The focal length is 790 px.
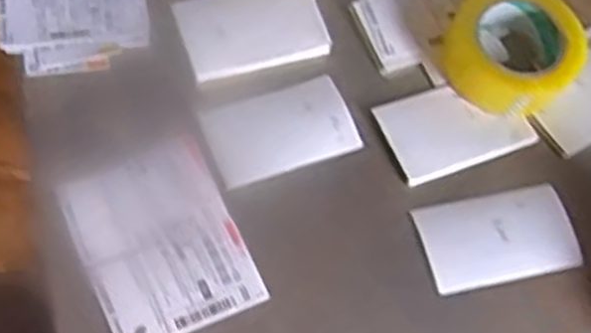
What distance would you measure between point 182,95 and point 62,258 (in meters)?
0.179

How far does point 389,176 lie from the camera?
700mm

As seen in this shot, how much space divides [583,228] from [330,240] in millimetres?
216

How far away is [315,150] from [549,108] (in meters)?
0.216

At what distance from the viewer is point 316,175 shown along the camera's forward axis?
68.8cm

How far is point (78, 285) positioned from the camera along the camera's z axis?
2.016 ft

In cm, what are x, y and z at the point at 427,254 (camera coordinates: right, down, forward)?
(10.8, 7.4, 67.6)

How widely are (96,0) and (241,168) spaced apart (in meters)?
0.215

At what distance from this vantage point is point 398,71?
741 millimetres

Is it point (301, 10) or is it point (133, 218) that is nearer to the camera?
point (133, 218)

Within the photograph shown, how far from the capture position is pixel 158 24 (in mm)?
720

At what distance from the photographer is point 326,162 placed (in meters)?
0.695

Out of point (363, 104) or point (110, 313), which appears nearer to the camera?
point (110, 313)

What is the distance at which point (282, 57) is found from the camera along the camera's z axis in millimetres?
723

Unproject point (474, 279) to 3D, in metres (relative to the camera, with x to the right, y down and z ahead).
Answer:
(0.144, 0.094, 0.672)

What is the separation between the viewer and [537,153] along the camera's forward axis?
0.732 meters

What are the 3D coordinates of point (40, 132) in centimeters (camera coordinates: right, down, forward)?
(-22.4, -3.0, 67.2)

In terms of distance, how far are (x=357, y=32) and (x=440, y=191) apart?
0.166 m

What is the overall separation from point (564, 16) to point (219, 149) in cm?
32.3

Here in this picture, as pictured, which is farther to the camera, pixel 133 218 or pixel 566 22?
pixel 566 22

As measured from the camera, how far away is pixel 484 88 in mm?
733
